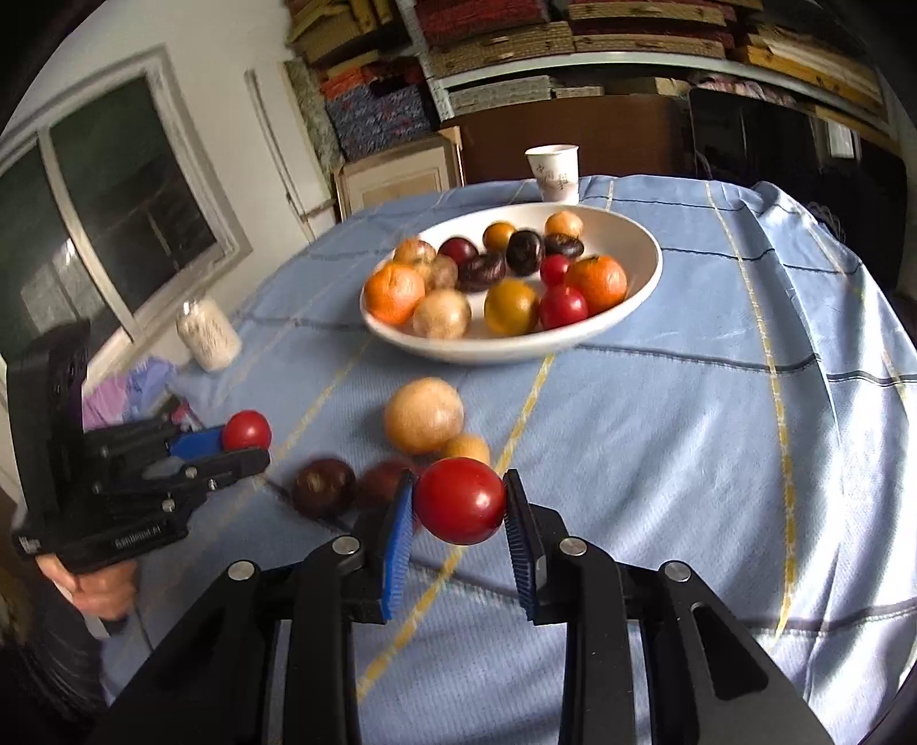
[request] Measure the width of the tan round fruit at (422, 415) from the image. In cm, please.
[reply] It's about 4.6 cm across.
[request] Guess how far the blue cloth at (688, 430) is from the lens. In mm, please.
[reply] I'd say 163 mm.
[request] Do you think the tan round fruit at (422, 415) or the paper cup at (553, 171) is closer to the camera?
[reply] The tan round fruit is nearer the lens.
